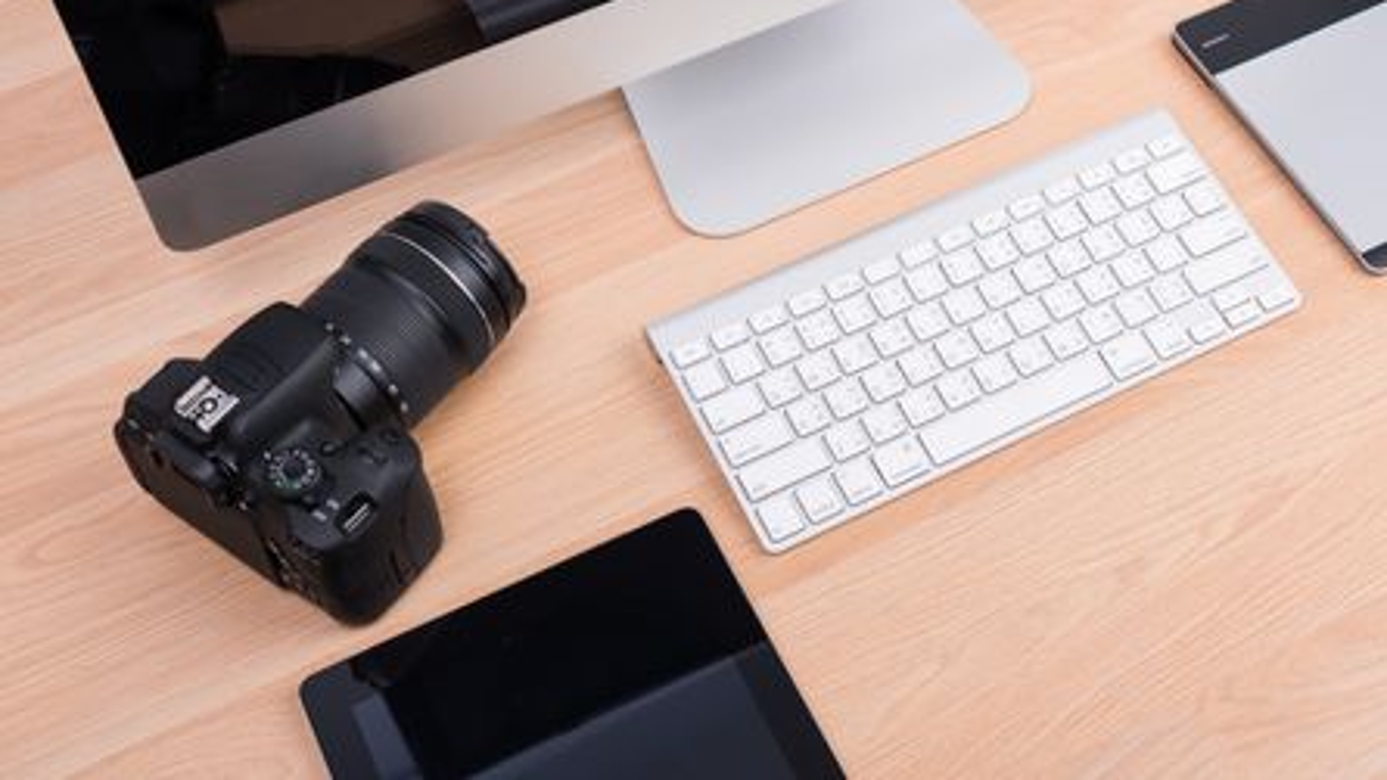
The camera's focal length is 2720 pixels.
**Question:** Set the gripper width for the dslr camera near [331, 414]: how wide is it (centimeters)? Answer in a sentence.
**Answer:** The dslr camera near [331, 414] has a width of 12.0 cm.

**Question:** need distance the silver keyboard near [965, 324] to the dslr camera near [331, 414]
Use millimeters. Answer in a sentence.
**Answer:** From the silver keyboard near [965, 324] to the dslr camera near [331, 414] it is 294 mm.

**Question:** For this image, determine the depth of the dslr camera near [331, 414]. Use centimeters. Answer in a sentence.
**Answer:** The range from the camera to the dslr camera near [331, 414] is 118.3 cm.

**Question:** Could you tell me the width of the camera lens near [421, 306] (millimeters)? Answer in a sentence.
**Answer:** From the image, the width of the camera lens near [421, 306] is estimated at 75 mm.

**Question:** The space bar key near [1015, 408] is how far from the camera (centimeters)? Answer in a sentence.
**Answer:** Relative to the camera, the space bar key near [1015, 408] sits at a depth of 124.0 cm.

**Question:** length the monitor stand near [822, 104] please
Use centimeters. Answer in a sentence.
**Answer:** Based on the photo, the length of the monitor stand near [822, 104] is estimated at 18.0 cm.

